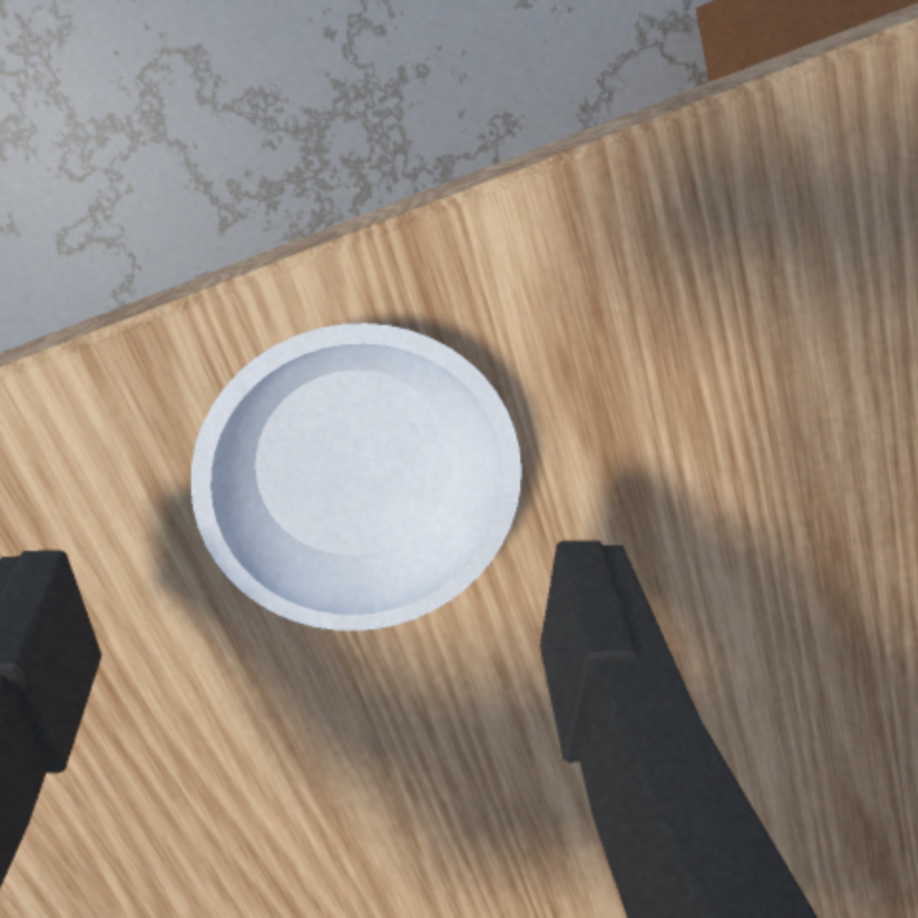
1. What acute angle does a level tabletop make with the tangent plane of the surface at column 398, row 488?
0°
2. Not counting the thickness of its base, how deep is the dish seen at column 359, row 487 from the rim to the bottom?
0.4 inches
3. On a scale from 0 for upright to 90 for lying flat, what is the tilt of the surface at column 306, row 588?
32°
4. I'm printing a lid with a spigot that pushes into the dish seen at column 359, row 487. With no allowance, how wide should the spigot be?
2.0 inches
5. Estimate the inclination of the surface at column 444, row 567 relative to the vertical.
28°
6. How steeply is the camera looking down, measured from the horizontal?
67°
